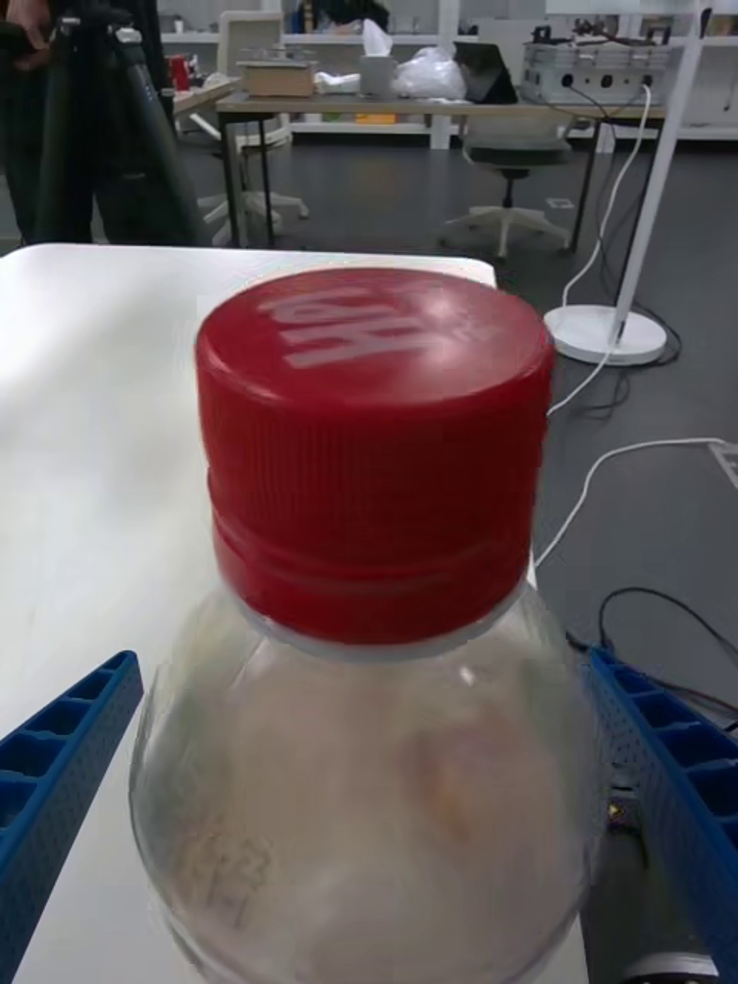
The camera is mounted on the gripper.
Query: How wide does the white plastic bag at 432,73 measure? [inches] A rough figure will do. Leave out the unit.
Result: 10
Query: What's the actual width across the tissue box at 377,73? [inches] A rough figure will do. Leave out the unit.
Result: 5
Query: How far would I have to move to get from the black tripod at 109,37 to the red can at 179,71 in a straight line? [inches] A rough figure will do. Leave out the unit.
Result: 58
